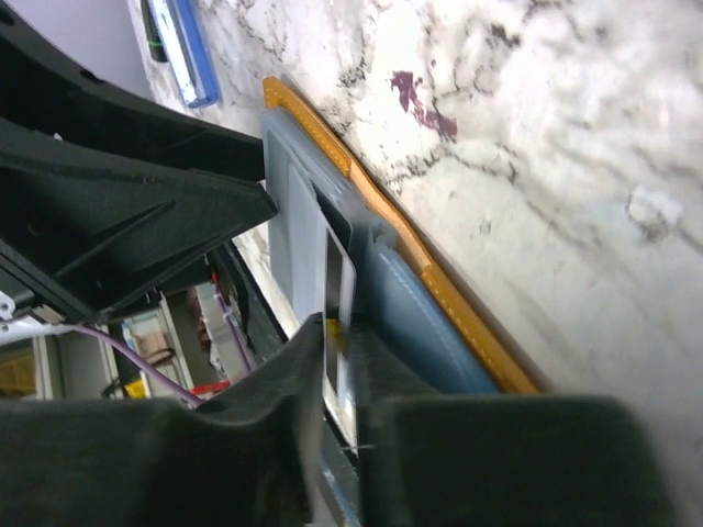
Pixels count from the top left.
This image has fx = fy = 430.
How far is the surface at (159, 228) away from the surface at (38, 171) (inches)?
Approximately 1.6 inches.
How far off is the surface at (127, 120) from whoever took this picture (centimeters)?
Approximately 17.4 centimeters.
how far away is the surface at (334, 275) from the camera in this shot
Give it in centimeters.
Approximately 13.6 centimeters.
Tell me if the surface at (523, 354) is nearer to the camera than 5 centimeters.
No.
